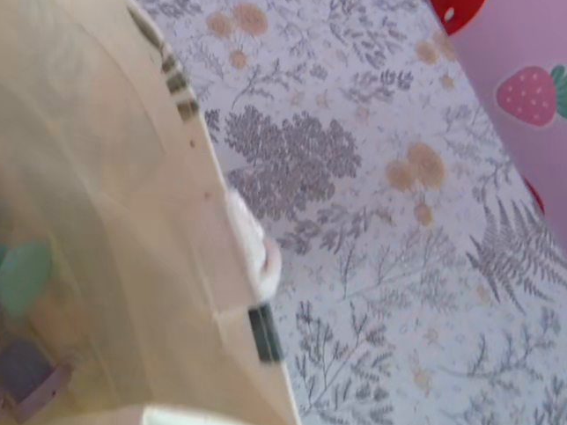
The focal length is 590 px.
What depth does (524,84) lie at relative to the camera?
773 mm

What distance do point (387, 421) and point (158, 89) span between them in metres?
0.378

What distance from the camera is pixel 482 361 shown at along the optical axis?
0.603 metres

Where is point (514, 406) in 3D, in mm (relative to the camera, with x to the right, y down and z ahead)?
(172, 143, 606)

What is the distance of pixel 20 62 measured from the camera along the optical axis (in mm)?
266

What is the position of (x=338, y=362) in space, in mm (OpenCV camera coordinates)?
(33, 107, 524)

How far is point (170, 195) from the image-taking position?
9.61 inches

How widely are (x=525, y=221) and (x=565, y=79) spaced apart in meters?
0.158

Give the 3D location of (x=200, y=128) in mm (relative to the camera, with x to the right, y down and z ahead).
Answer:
(-30, -28, 216)

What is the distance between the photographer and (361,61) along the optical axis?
2.170 feet

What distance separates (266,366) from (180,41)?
394 millimetres

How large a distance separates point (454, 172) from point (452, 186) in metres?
0.015

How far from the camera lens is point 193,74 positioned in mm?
538

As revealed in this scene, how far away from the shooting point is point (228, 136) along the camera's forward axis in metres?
0.537

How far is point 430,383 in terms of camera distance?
1.854 feet

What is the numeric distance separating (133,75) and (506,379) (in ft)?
1.570

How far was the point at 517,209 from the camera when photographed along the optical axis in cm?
70.0
